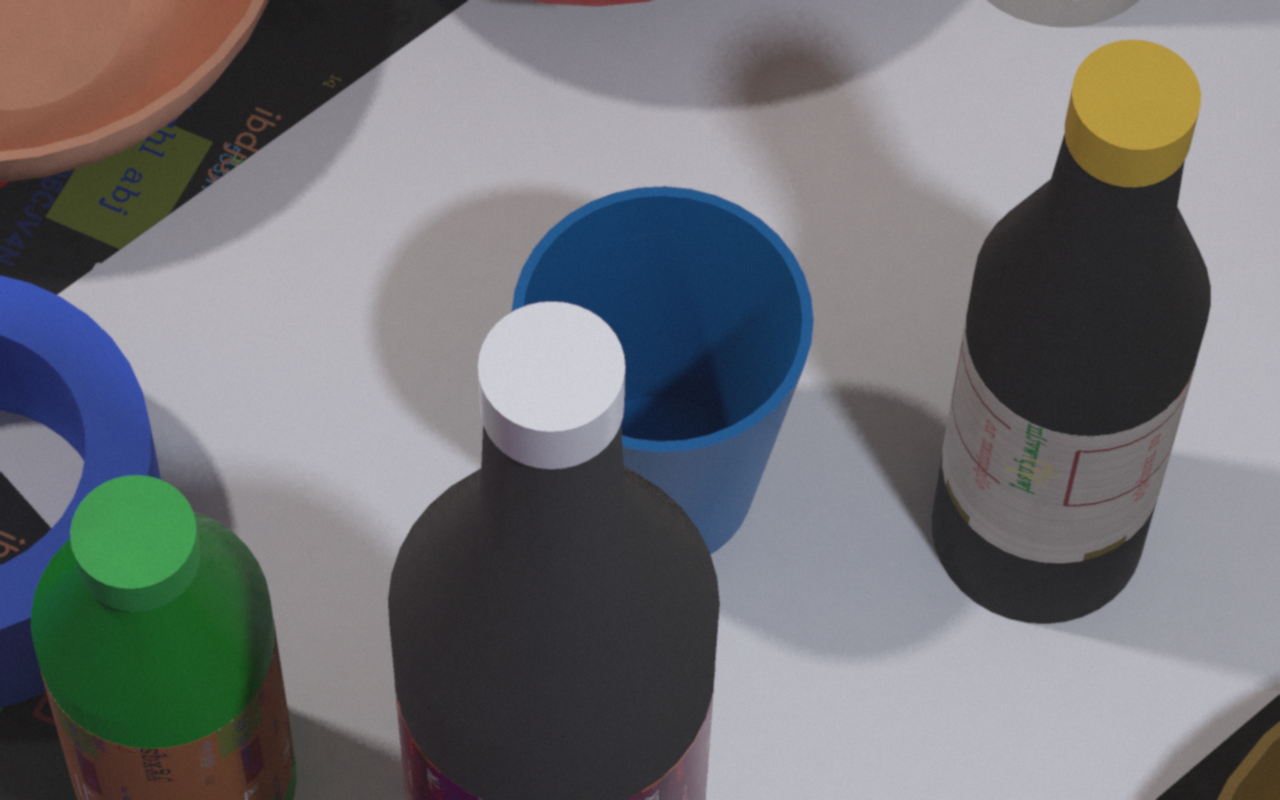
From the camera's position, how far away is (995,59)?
1.239 metres

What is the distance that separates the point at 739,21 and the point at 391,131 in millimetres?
110

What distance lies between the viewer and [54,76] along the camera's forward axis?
1.228m

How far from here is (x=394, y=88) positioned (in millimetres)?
1232

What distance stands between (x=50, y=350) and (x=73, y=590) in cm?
14.0

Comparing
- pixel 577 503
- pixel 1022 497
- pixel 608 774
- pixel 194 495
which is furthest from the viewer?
pixel 194 495

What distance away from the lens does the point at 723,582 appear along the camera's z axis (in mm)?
1159

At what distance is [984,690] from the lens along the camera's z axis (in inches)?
45.08

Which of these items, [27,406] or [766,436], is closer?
[766,436]

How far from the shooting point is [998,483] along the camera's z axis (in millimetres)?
1091

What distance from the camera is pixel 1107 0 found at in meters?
1.236

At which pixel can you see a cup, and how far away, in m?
(687,336), 1.155 m

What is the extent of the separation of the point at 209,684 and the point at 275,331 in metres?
0.196

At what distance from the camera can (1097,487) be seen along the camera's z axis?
107.9cm

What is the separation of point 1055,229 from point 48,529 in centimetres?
32.0

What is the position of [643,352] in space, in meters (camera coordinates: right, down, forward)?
(0.001, -0.013, 1.163)

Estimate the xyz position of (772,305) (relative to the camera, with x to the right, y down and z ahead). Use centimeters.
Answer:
(3.6, -2.5, 111.5)
